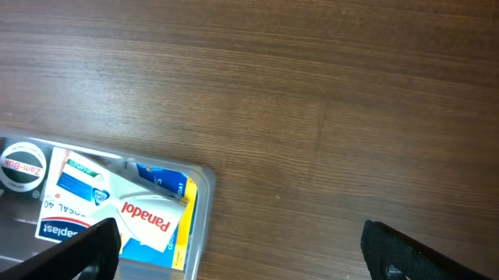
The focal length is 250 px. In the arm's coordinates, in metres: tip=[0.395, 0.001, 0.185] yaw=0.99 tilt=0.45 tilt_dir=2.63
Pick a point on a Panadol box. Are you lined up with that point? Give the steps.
Panadol box: at (140, 216)
Spot straight below the gripper: (253, 172)
Error right in the image ≈ -0.105 m
Error up in the image ≈ -0.038 m
Image right, in the arm's axes = (cos(yaw), sin(yaw)) = (cos(0.99), sin(0.99)) = (0.549, 0.836)
Image up, in the arm's axes = (-sin(yaw), cos(yaw)) = (-0.836, 0.549)
Move = error right × image right + error up × image up = -0.105 × (0.549, 0.836) + (-0.038) × (-0.836, 0.549) = (-0.026, -0.109) m
New position = tip + move = (0.395, 0.001) + (-0.026, -0.109) = (0.369, -0.108) m
Length of the move = √((-0.026)² + (-0.109)²) = 0.112 m
Lined up (within 0.02 m)? 0.112 ≥ 0.02, so no
